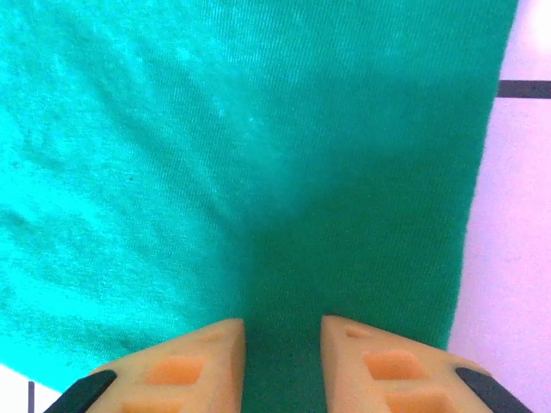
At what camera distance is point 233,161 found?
9.3 cm

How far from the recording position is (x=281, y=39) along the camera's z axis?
0.286ft

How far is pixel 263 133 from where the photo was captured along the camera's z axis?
0.091 meters

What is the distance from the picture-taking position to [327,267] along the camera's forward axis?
0.303ft

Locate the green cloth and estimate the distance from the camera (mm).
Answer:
(214, 155), 94 mm

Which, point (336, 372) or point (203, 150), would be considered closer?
point (336, 372)

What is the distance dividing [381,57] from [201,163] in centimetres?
5.4

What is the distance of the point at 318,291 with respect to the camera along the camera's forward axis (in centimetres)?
9.4

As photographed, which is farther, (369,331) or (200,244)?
(200,244)

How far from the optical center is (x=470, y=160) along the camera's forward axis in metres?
0.081

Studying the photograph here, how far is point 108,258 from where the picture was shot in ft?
0.350

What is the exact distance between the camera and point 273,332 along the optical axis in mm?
97

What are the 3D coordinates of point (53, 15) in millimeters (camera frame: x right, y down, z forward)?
(-68, -60, 104)

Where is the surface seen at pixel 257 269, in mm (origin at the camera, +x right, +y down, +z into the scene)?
(-5, 17, 96)

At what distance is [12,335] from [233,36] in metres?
0.125

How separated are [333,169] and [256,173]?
21mm

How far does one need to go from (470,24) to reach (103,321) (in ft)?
0.432

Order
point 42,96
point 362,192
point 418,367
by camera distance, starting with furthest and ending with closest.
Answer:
point 42,96
point 362,192
point 418,367
